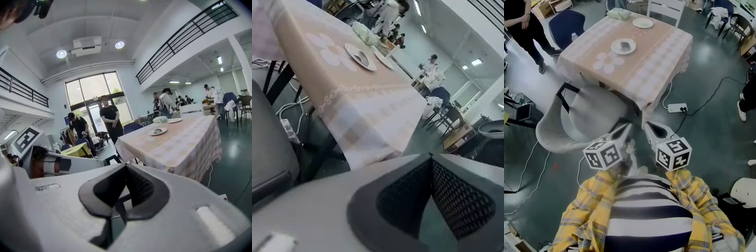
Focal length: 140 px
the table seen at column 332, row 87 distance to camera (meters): 0.306
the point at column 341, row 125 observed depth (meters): 0.319
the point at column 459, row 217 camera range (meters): 0.078
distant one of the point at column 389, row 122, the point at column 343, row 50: point at column 343, row 50
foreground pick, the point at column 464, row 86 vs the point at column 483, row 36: point at column 483, row 36
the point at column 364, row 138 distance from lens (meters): 0.307
